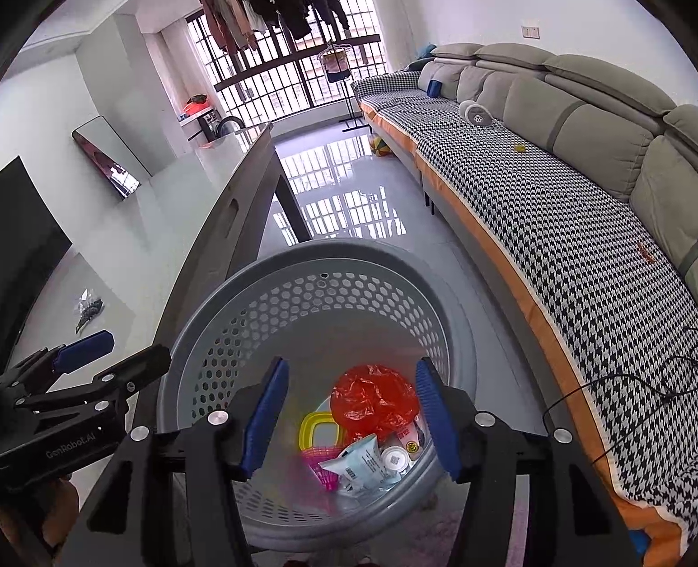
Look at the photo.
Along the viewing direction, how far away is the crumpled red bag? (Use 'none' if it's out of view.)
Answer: 31.2 centimetres
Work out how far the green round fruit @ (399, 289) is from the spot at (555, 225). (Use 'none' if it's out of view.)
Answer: none
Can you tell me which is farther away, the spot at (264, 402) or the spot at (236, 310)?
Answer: the spot at (236, 310)
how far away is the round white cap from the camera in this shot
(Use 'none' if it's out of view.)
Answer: 31.9 centimetres
